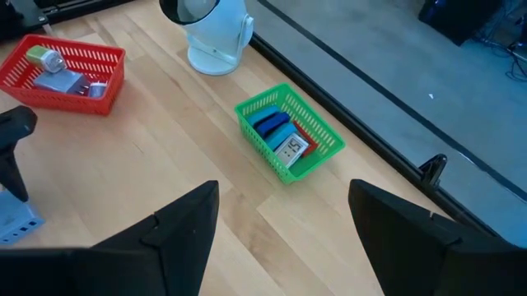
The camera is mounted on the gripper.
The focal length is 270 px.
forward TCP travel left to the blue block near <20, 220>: 17 cm
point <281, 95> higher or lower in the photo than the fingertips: higher
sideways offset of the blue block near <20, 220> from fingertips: 30 cm left
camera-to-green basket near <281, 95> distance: 47 cm
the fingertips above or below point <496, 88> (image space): below
